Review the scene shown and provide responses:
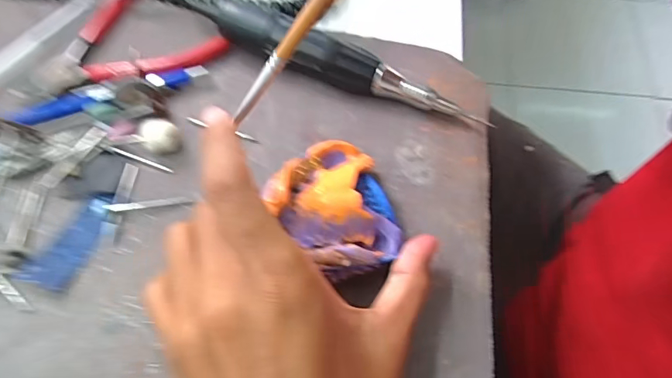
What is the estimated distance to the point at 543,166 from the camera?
0.58 meters

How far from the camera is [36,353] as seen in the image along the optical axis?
211mm

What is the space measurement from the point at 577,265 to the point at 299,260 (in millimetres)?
360

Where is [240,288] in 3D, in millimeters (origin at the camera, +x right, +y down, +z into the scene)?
(-33, 34, 158)

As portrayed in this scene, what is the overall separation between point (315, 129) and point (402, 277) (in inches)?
4.34

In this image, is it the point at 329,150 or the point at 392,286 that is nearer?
the point at 392,286

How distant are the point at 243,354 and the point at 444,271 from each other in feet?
0.38

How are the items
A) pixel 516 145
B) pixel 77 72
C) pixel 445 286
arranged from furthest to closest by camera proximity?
pixel 516 145 → pixel 77 72 → pixel 445 286

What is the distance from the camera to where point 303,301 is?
15.9cm

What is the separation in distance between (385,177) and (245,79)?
111 millimetres

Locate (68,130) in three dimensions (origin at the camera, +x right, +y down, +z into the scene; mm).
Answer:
(-156, -34, 266)

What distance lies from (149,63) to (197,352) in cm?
19.4

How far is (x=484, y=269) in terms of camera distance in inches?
9.20

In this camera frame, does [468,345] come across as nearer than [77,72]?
Yes

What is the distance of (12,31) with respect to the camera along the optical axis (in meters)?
0.31

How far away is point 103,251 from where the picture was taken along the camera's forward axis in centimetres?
23.4

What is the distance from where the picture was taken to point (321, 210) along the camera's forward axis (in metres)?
0.22

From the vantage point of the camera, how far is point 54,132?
0.870 feet

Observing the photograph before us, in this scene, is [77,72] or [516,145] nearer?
[77,72]

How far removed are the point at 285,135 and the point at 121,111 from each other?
0.10 metres

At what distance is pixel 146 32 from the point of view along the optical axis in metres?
0.31

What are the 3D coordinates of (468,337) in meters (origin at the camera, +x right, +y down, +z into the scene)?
(0.063, 0.070, 0.217)

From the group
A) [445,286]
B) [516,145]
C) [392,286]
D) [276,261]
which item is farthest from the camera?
[516,145]
